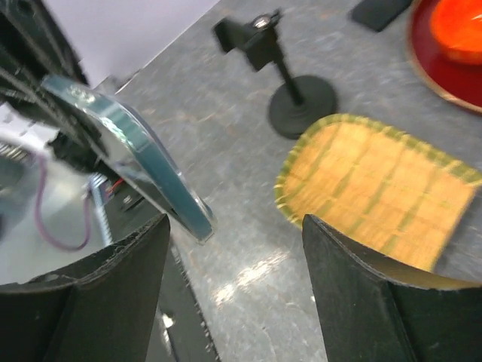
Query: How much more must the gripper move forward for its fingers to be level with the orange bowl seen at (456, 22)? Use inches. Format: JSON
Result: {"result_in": 12.2}
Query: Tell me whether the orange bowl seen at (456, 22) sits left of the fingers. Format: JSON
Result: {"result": false}
